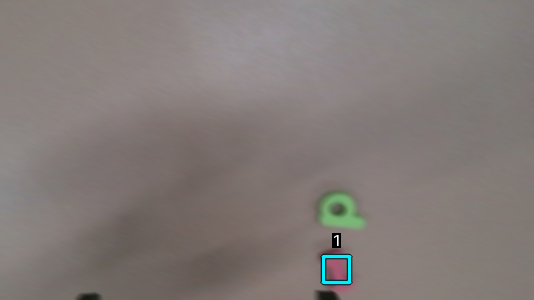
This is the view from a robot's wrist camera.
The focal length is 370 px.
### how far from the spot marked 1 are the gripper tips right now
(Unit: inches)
5.4 in

